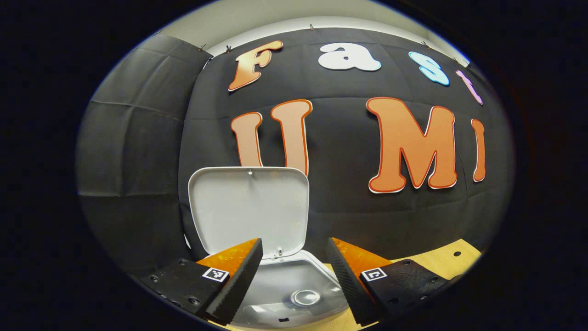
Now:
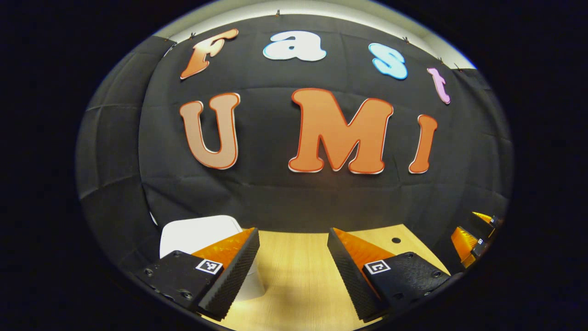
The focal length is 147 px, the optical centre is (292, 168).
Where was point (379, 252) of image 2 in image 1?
on the gripper
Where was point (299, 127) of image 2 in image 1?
[378, 139]
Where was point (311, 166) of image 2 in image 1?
[393, 185]
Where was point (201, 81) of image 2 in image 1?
[254, 92]
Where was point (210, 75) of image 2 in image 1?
[264, 86]
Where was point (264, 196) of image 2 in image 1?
[336, 225]
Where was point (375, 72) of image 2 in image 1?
[427, 80]
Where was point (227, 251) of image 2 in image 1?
on the gripper
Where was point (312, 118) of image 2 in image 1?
[391, 129]
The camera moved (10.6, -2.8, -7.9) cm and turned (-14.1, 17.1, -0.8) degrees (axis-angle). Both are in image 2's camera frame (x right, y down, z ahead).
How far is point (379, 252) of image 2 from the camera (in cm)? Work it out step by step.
Same point in image 1: it moves with the camera, so can't triangulate
Depth by eye ≈ 8.4 cm
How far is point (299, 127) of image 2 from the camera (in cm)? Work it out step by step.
Same point in image 1: (378, 139)
Lens distortion: too large to triangulate
Depth by eye ≈ 45.1 cm
